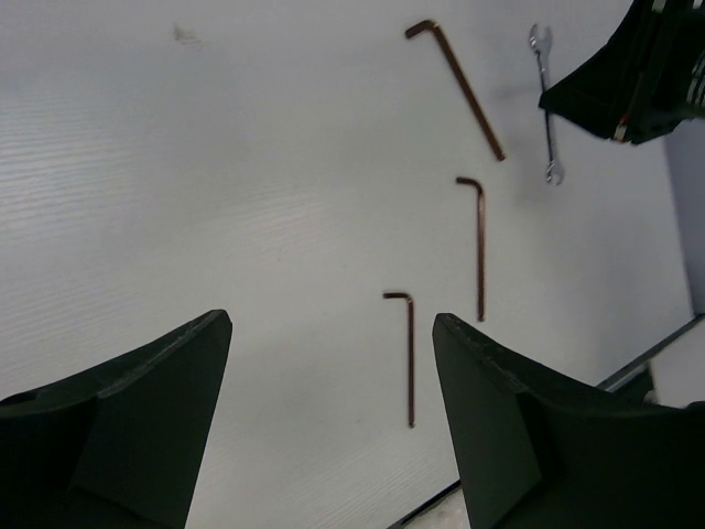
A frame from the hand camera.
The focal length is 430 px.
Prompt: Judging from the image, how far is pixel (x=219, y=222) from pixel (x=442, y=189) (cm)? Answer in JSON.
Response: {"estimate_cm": 21.4}

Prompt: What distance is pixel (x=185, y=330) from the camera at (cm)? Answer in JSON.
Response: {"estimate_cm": 12.3}

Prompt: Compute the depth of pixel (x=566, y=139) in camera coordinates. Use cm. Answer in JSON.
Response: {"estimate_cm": 50.2}

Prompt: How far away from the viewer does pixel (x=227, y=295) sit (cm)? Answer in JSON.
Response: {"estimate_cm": 32.2}

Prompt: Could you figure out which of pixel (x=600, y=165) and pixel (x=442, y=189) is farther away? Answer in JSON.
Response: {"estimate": "pixel (x=600, y=165)"}

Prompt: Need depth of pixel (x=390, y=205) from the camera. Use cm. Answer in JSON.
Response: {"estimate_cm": 38.9}

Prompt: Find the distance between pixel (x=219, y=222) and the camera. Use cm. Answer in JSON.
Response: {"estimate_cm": 32.0}

